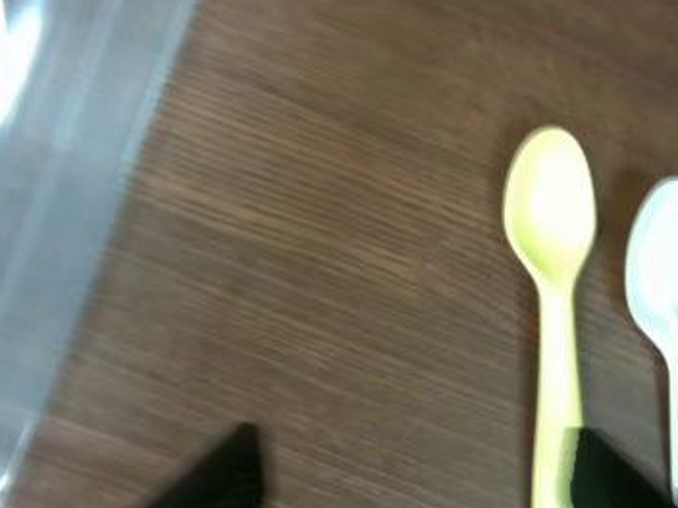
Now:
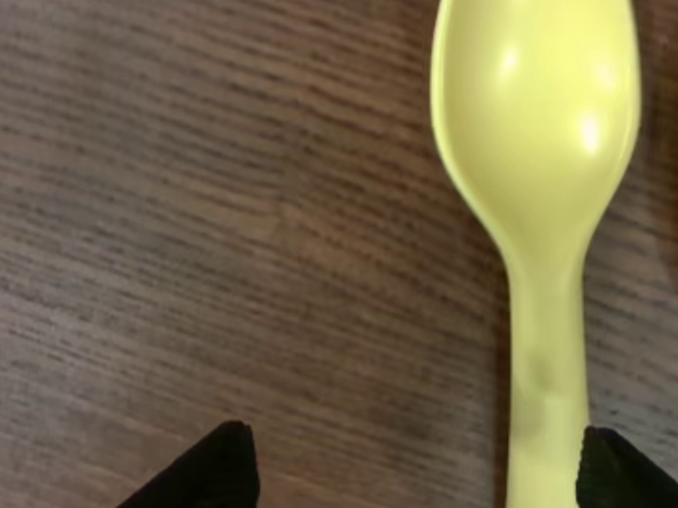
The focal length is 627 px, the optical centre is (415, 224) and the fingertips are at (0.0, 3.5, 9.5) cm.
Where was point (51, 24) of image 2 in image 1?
[319, 169]
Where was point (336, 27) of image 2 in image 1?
[456, 178]
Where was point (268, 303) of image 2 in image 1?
[412, 314]
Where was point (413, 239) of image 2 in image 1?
[488, 281]
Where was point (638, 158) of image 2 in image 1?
[592, 243]
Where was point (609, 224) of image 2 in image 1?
[580, 274]
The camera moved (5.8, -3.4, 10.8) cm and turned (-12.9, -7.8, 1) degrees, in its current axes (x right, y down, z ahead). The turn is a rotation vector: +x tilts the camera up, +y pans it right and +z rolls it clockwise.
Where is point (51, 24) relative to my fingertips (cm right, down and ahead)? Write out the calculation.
In image 1: (319, 169)
Lens distortion: small
Without the rotation = (319, 169) rotated by (12.9, 7.8, -1) degrees = (401, 24)
Shift in x = 401 - 51 = 350 px
Pixels from centre = 401 - 415 = -14 px
Depth = (focal length * move right - pixels from centre * move ahead) / shift = (627 * 5.8 - (-14) * 10.8) / 350 = (3636.6 - (-151.2)) / 350 = 3787.8 / 350 = 10.8 cm
Right of the camera = (x - centre x) * depth / focal length = (51 - 415) * 10.8 / 627 = -6.3 cm
Down from the camera = (y - centre y) * depth / focal length = (24 - 224) * 10.8 / 627 = -3.4 cm
Offset = (right, down, depth) - fingertips = (-6.3, -3.4, 10.8) - (0.0, 3.5, 9.5) = (-6.3, -6.9, 1.3) cm
If I closed now, would that point be between the fingertips? no
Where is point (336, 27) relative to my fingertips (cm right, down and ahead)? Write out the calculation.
In image 1: (456, 178)
Lens distortion: small
Without the rotation = (456, 178) rotated by (12.9, 7.8, -1) degrees = (545, 27)
Shift in x = 545 - 336 = 209 px
Pixels from centre = 545 - 415 = 130 px
Depth = (focal length * move right - pixels from centre * move ahead) / shift = (627 * 5.8 - 130 * 10.8) / 209 = (3636.6 - 1404) / 209 = 2232.6 / 209 = 10.7 cm
Right of the camera = (x - centre x) * depth / focal length = (336 - 415) * 10.7 / 627 = -1.3 cm
Down from the camera = (y - centre y) * depth / focal length = (27 - 224) * 10.7 / 627 = -3.4 cm
Offset = (right, down, depth) - fingertips = (-1.3, -3.4, 10.7) - (0.0, 3.5, 9.5) = (-1.3, -6.9, 1.2) cm
If I closed now, would that point be between the fingertips? no
